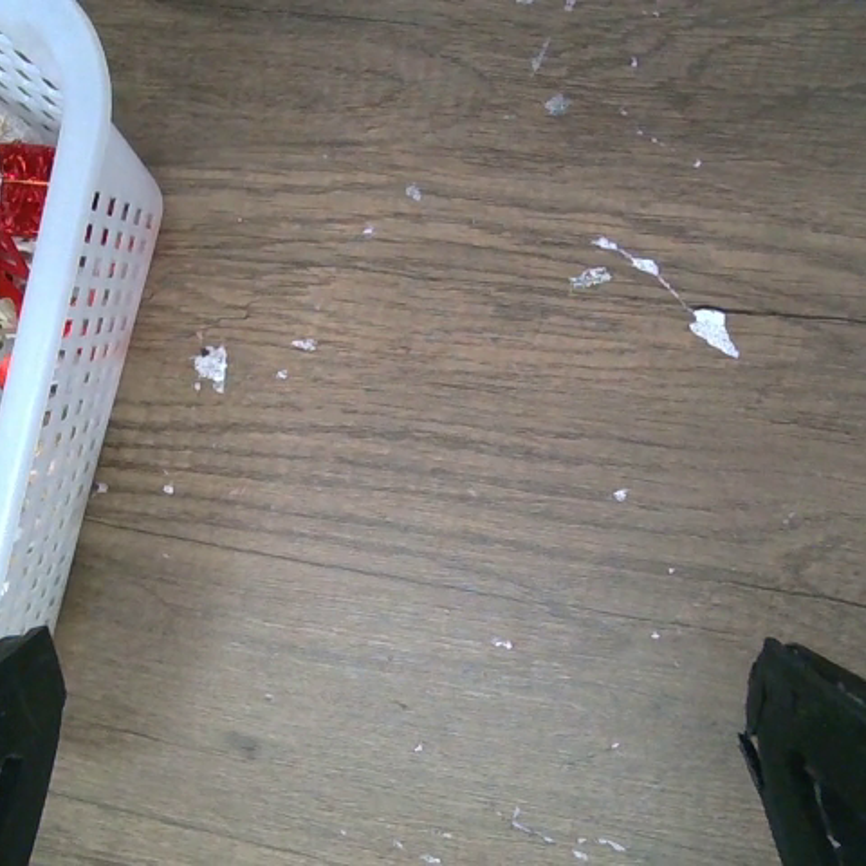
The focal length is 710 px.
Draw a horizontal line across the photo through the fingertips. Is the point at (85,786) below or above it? In the photo, the point at (85,786) is below the fingertips.
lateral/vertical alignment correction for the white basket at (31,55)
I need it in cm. Depth aside, aligning with the white basket needs a move of 12.2 centimeters left and 8.6 centimeters up.
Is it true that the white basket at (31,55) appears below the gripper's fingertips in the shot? No.
